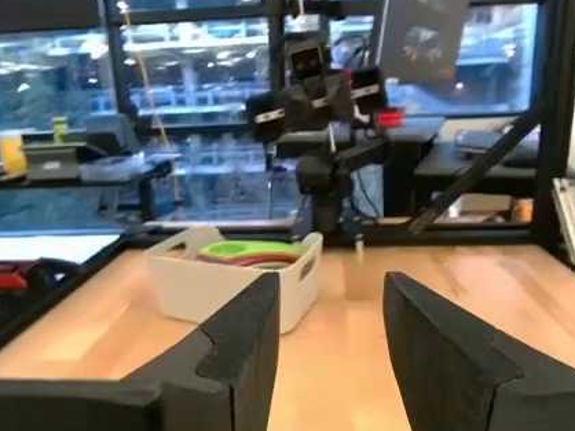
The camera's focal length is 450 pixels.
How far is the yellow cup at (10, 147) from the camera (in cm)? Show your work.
Actual size ≈ 20.7 cm
Opposite edges: (8, 131), (15, 173)
Size in pixels = sqrt((15 - 8)^2 + (173 - 131)^2) = 43 px
Distance = focal length * actual size / size in pixels = 450 * 20.7 / 43 = 216.6 cm
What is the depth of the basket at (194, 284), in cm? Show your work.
Actual size ≈ 20.2 cm
Opposite edges: (149, 271), (317, 284)
Size in pixels = sqrt((317 - 149)^2 + (284 - 271)^2) = 169 px
Distance = focal length * actual size / size in pixels = 450 * 20.2 / 169 = 53.8 cm
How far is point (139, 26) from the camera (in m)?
3.384
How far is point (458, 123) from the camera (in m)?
3.395
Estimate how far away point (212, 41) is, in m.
3.405
